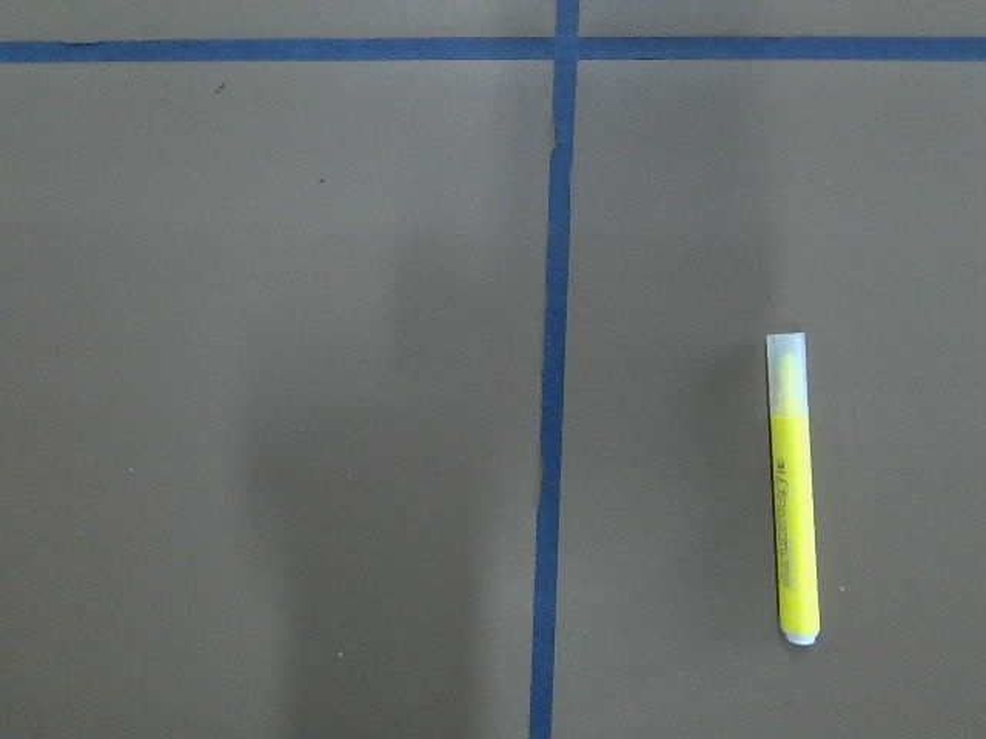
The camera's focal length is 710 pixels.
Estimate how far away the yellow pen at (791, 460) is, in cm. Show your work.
True size ≈ 13.3 cm
Edges: (785, 335), (800, 644)
Size in the image = √((800 - 785)² + (644 - 335)²) = 309 px
Depth = focal length × true size / size in the image = 710 × 13.3 / 309 = 30.6 cm
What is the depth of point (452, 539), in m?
0.326
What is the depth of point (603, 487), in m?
0.321
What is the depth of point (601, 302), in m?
0.320
